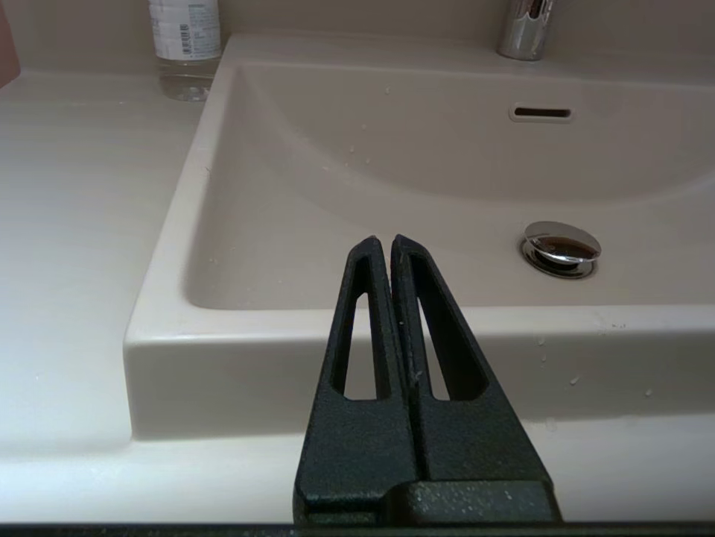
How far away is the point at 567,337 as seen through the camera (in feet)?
0.63

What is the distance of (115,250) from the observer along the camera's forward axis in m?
0.30

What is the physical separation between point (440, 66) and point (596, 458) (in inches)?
15.35

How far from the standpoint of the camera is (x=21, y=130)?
408 mm

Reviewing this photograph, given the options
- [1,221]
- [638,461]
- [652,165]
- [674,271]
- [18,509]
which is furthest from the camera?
[652,165]

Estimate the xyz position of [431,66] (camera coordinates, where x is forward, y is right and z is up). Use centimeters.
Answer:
(47.9, 7.1, 19.7)

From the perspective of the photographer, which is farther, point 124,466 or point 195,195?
point 195,195

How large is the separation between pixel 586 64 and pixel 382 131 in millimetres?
246

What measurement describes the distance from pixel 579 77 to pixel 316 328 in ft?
1.48

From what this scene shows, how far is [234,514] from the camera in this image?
17.8cm

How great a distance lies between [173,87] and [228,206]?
27.8 centimetres

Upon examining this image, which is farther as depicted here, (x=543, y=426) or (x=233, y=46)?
(x=233, y=46)

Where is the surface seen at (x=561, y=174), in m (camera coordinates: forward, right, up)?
(0.519, 0.213, 0.099)

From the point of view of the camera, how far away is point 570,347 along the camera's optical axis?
0.20 metres

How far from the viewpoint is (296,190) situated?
1.368ft

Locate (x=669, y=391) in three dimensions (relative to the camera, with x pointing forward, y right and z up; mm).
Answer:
(220, 139, -55)

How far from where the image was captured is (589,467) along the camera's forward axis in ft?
0.68

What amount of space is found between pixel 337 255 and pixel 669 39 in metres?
0.52

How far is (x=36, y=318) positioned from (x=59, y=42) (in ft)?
1.28

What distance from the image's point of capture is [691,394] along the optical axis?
0.733 ft

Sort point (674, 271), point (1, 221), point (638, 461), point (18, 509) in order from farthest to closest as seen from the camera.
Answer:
1. point (674, 271)
2. point (1, 221)
3. point (638, 461)
4. point (18, 509)

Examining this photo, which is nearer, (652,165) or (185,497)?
(185,497)

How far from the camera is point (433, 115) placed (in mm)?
480
